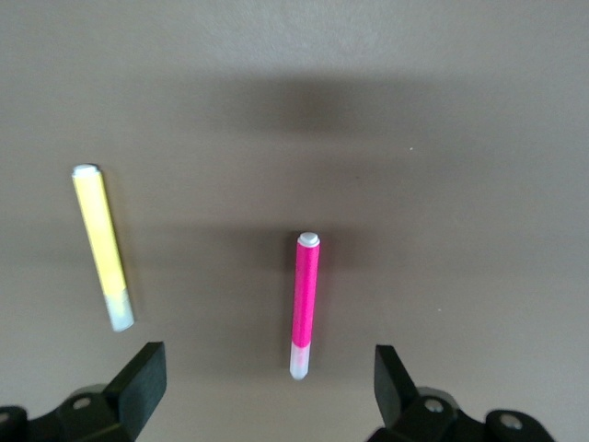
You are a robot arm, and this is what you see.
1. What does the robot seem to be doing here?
It seems to be getting ready to pick up a pen from the surface.
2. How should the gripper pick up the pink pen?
Gently, across its middle.
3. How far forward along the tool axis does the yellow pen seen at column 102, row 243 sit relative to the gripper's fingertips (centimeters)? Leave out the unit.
9.8
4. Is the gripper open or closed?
The gripper is open, with its two fingers held well apart.
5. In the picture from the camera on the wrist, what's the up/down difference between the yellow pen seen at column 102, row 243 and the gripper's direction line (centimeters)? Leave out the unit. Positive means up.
+3.4
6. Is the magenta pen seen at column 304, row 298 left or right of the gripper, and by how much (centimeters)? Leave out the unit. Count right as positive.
+1.7
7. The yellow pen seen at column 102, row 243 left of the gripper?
Yep.
